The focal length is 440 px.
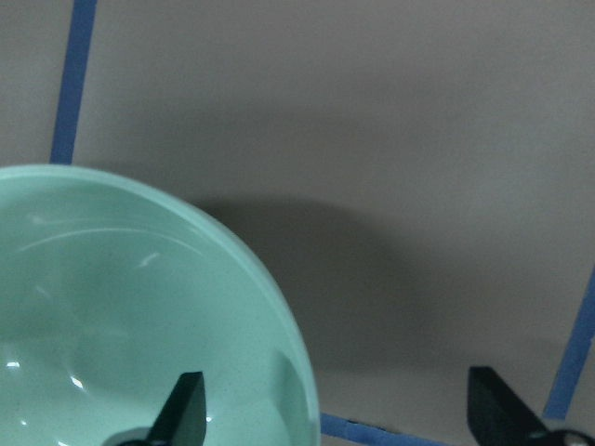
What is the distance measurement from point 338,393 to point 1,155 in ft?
0.61

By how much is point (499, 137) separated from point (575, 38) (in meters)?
0.04

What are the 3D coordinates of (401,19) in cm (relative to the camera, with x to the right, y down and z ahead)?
(3.8, -7.9, 17.0)

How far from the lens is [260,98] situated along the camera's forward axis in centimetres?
18.0

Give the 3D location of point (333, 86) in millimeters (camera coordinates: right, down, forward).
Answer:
(11, -55, 177)

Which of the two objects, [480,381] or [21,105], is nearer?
[480,381]

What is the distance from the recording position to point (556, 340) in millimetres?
188

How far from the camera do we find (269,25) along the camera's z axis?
174 mm

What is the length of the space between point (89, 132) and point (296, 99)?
9.1cm

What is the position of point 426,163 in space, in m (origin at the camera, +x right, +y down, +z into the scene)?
(0.050, -0.024, 0.179)

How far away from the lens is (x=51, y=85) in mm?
184

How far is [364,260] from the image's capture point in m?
0.19

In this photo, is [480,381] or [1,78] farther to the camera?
[1,78]

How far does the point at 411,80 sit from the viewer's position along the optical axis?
0.17 metres

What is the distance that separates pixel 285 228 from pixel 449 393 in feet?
0.34

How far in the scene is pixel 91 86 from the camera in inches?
7.27

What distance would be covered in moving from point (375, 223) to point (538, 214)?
0.07 metres

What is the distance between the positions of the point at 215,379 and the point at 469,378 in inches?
4.15

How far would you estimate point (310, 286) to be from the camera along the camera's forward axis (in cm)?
19.2

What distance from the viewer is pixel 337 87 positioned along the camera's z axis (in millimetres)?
177

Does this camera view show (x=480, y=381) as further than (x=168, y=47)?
No
